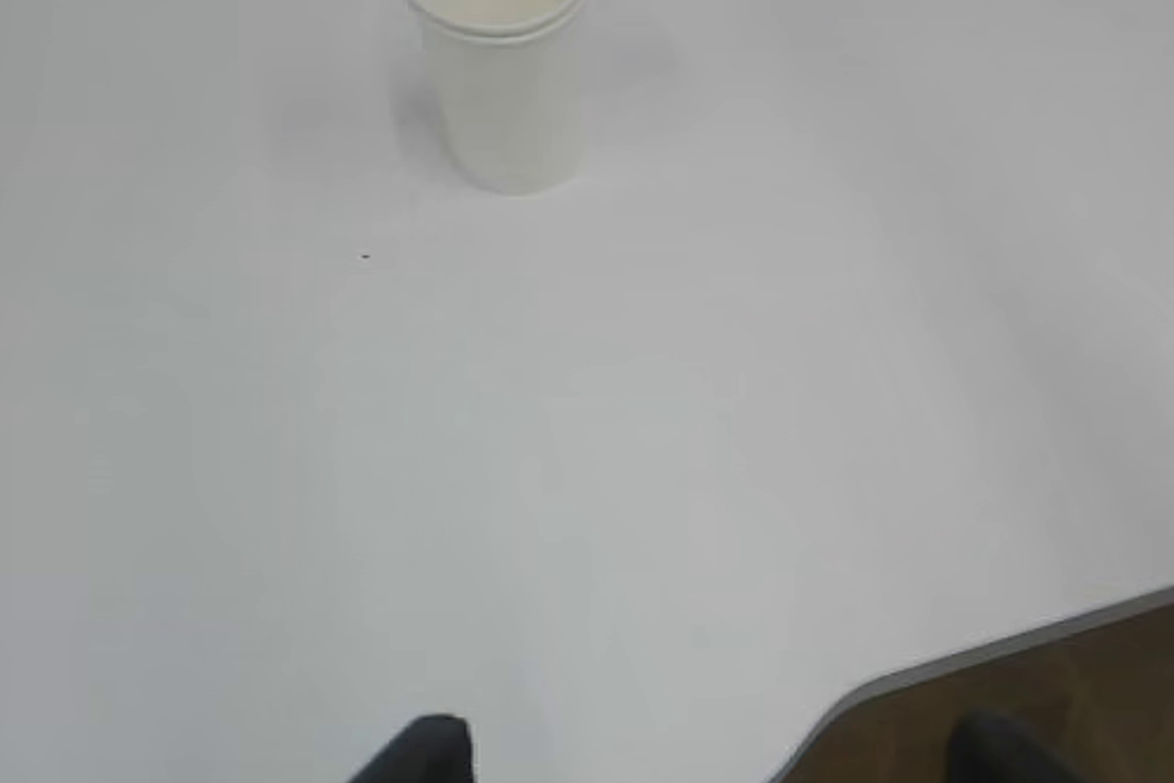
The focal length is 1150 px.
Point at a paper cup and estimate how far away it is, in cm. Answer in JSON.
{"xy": [504, 80], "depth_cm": 43.4}
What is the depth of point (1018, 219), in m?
0.479
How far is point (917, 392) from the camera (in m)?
0.429
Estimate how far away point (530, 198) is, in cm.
47.9
